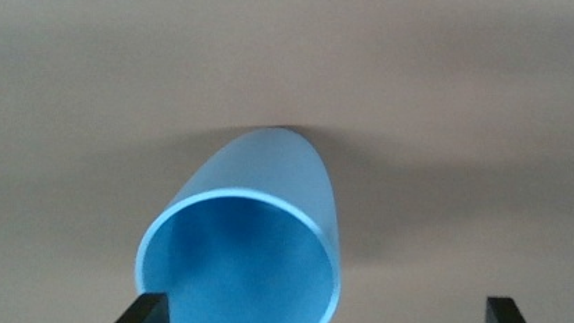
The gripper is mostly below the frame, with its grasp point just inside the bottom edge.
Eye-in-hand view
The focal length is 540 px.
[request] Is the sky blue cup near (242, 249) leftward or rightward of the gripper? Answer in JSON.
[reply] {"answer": "left"}
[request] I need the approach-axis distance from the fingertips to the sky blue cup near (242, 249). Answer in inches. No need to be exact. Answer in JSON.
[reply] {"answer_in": 4}
